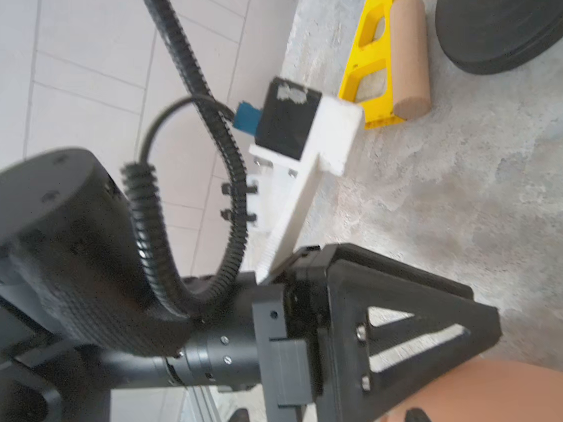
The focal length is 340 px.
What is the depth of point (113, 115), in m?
0.515
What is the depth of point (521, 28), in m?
0.212
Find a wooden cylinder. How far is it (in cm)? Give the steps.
Position in the image: (406, 19)
Endpoints: (391, 58), (427, 56)
Span in pixels = √((427 - 391)² + (58 - 56)²) = 36 px
Physical span ≈ 2.9 cm
Depth = focal length · physical span / span in pixels = 340 · 2.9 / 36 = 27.4 cm
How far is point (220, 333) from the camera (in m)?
0.164
